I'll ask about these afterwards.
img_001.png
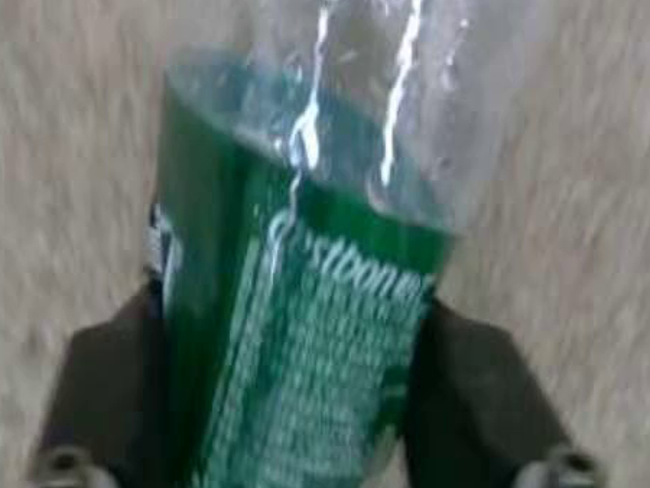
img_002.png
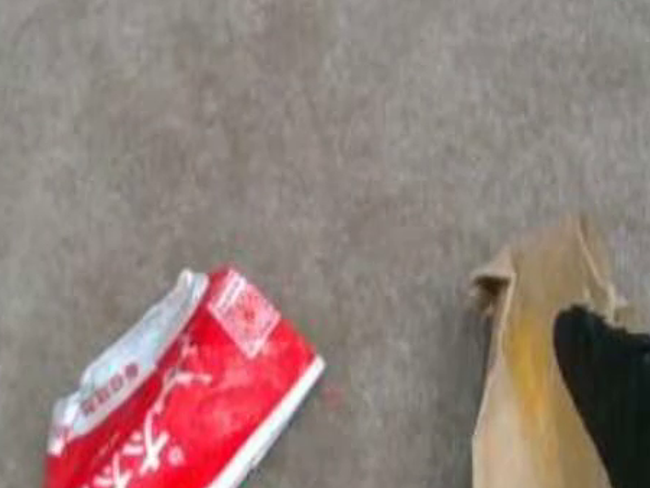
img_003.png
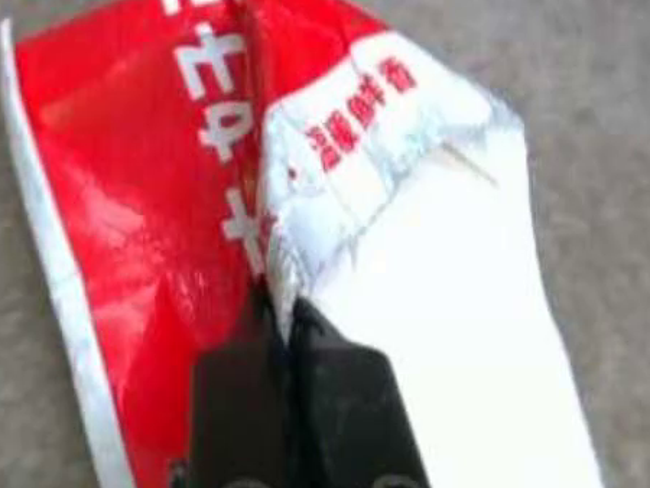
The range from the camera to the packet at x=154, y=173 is 15.1 centimetres.
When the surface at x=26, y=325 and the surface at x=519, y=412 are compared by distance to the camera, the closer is the surface at x=26, y=325.
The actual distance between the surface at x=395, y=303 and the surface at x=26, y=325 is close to 7.8 centimetres.
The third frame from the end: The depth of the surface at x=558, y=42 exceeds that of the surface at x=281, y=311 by 5.6 centimetres.
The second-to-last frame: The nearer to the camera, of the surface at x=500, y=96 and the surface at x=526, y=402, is the surface at x=526, y=402.
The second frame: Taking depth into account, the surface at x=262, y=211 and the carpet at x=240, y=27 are 12.9 centimetres apart.
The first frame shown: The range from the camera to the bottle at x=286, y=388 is 10.6 centimetres.
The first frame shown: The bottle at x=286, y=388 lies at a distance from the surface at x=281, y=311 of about 0.9 centimetres.
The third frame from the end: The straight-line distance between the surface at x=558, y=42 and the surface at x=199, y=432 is 10.1 centimetres.
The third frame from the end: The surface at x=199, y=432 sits 10.9 centimetres from the camera.
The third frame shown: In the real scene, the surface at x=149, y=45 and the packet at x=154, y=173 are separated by 2.2 centimetres, point to point.
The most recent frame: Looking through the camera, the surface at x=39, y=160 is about 14.5 centimetres away.
